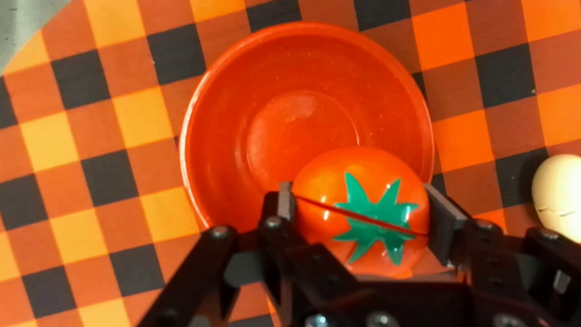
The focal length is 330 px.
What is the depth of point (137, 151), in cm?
27.8
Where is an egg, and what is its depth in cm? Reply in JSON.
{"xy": [557, 175], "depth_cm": 23.1}
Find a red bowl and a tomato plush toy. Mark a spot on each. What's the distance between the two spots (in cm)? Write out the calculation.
Red bowl: pixel (305, 93), depth ≈ 26.0 cm
Tomato plush toy: pixel (357, 190), depth ≈ 13.2 cm
Difference across the image ≈ 6.7 cm
Depth difference = 26.0 - 13.2 = 12.8 cm
Total distance = √(difference across the image² + depth difference²) = √(6.7² + 12.8²) = 14.4 cm
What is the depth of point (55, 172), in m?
0.284
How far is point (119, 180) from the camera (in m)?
0.282
